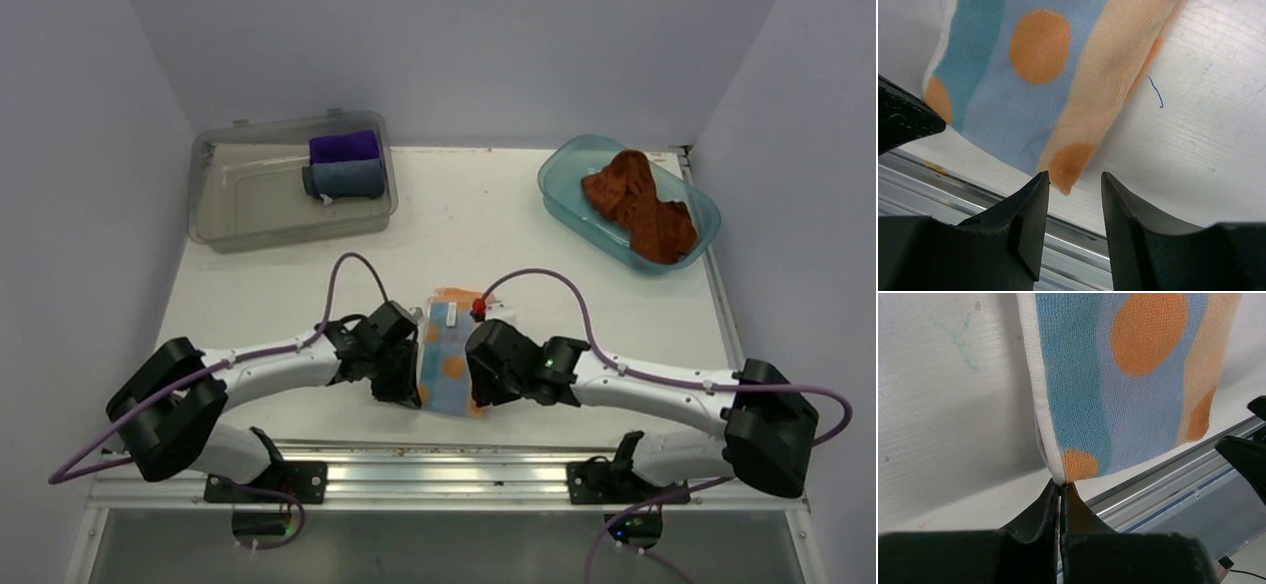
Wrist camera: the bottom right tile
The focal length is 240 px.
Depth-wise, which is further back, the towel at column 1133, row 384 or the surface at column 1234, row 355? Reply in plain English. The surface at column 1234, row 355, it's more distant.
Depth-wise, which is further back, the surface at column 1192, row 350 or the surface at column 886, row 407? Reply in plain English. The surface at column 1192, row 350, it's more distant.
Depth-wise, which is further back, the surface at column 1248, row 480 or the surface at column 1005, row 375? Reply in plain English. The surface at column 1248, row 480, it's more distant.
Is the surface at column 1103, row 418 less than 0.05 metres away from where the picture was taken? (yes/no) no
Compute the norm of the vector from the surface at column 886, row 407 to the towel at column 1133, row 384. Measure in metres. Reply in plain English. Roughly 0.116 metres.
